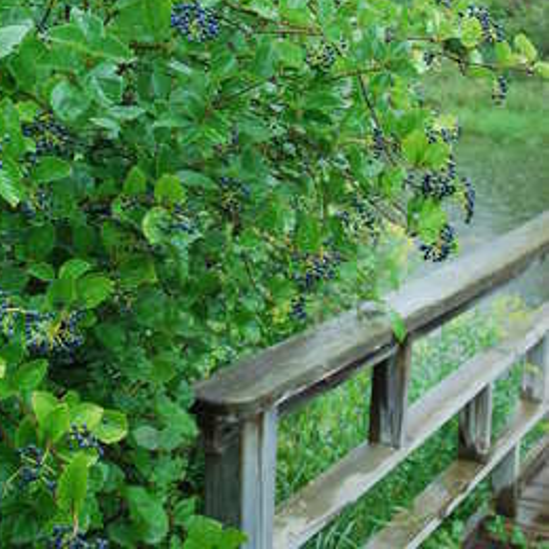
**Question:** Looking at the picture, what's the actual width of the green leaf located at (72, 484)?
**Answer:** 3cm

